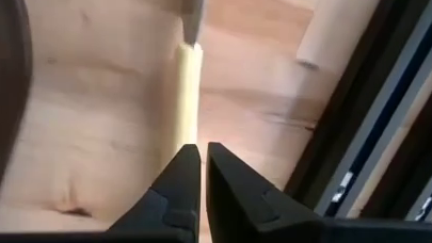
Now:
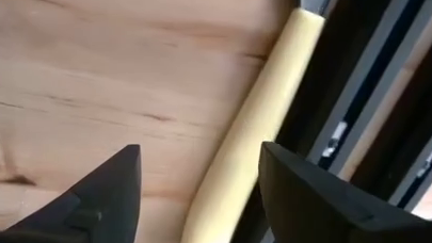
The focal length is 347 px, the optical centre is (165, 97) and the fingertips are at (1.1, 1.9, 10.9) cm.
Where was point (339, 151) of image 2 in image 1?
[346, 198]
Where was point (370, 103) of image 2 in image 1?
[373, 155]
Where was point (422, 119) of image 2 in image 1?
[417, 171]
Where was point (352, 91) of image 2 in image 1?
[358, 146]
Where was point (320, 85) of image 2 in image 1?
[330, 140]
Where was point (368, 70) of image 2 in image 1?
[371, 128]
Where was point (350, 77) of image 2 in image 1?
[356, 133]
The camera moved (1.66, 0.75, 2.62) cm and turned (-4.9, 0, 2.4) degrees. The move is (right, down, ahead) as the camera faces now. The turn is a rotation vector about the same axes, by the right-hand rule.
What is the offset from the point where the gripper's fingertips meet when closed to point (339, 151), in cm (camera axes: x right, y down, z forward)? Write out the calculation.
Match in image 1: (346, 198)
Lens distortion: small
Without the rotation = (346, 198) rotated by (4.9, 0, -2.4) degrees = (346, 159)
Disparity in y = 159 − 151 = 8 px, too small to triangulate
Depth by eye ≈ 13.1 cm
Right of the camera = (x − centre x) × depth ÷ focal length = (339 − 165) × 13.1 ÷ 347 = 6.6 cm
Down from the camera = (y − centre y) × depth ÷ focal length = (151 − 97) × 13.1 ÷ 347 = 2.0 cm
From the fingertips = (right, down, depth) − fingertips = (6.6, 2.0, 13.1) − (1.1, 1.9, 10.9) = (5.5, 0.1, 2.2) cm
Between the fingers? no
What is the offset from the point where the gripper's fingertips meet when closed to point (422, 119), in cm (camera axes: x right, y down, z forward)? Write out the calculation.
Match in image 1: (417, 171)
Lens distortion: small
Without the rotation = (417, 171) rotated by (4.9, 0, -2.4) degrees = (416, 130)
Disparity in y = 130 − 119 = 11 px
Pixels from centre = 130 − 97 = 33 px
Depth = (focal length × move down − pixels from centre × move ahead) ÷ disparity = (347 × 0.75 − 33 × 2.62) ÷ 11 = (260.25 − 86.46) ÷ 11 = 173.79 ÷ 11 = 15.8 cm
Right of the camera ≈ 11.9 cm
Down from the camera ≈ 1.0 cm
From the fingertips = (right, down, depth) − fingertips = (11.9, 1.0, 15.8) − (1.1, 1.9, 10.9) = (10.8, -0.9, 4.9) cm
Between the fingers? no
